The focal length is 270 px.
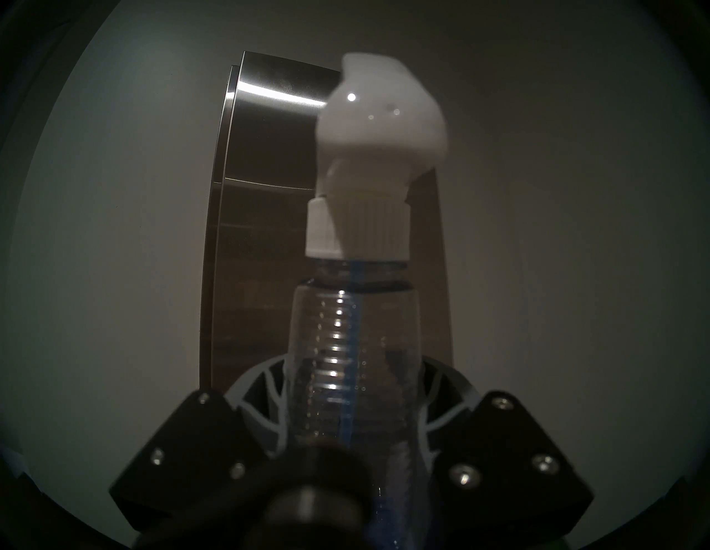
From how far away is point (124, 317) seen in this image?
276mm

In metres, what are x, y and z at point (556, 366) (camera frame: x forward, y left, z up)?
(0.507, -0.420, -0.187)

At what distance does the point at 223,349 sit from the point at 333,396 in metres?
0.228

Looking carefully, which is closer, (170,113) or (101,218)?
(101,218)

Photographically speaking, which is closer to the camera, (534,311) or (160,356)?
(160,356)

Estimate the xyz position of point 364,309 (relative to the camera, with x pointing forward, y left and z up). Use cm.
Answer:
(8.7, -0.4, -1.1)

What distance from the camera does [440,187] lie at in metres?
0.493

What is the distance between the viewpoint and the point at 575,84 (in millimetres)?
475

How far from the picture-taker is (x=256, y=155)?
0.313m

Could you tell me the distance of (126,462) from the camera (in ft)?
0.811

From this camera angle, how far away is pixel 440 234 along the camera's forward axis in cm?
40.0

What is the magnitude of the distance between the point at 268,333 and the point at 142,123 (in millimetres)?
337

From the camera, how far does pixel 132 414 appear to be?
262 millimetres

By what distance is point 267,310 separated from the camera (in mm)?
290

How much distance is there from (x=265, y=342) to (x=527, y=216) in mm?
591

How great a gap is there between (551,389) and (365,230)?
24.90 inches

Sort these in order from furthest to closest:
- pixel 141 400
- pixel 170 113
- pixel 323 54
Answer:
pixel 323 54 → pixel 170 113 → pixel 141 400

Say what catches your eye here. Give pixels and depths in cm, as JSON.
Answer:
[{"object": "dispenser", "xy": [261, 231], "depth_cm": 30.2}]
